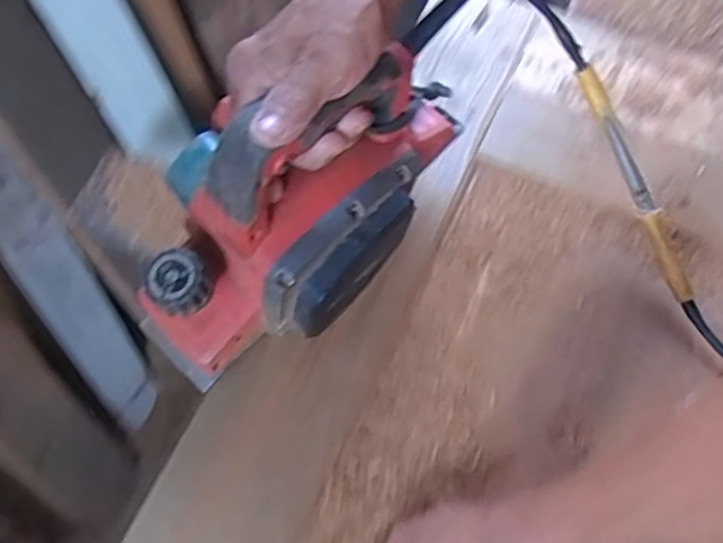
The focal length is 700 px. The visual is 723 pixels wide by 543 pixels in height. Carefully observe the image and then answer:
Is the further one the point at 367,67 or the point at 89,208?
the point at 89,208

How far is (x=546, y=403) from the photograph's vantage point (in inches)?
20.42

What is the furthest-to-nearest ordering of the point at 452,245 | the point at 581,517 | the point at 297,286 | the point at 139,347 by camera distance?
the point at 139,347, the point at 452,245, the point at 297,286, the point at 581,517

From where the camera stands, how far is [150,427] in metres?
0.98

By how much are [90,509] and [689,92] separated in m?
0.82

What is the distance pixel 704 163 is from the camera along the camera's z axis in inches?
23.42

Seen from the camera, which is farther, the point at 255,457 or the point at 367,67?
the point at 255,457

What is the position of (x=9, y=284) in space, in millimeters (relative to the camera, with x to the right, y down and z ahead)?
(-382, 14, 758)

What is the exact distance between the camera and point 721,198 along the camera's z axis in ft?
1.90

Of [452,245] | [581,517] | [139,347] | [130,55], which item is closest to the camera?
[581,517]

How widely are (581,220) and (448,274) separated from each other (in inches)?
4.71

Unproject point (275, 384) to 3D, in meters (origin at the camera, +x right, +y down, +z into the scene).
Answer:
(-0.065, 0.085, 0.526)

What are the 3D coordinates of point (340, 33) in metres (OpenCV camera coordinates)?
(-0.011, -0.130, 0.381)

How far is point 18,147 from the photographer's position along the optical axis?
711 millimetres

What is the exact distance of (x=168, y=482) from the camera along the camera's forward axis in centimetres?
49.5

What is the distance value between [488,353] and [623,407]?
10.6cm

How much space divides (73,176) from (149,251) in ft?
0.73

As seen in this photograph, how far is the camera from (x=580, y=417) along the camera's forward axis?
51.5 cm

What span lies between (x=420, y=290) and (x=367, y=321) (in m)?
0.05

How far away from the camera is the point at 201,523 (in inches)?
19.20

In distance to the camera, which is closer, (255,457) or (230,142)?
(230,142)

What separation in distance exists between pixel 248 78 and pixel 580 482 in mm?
303

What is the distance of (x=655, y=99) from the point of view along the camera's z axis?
2.045ft
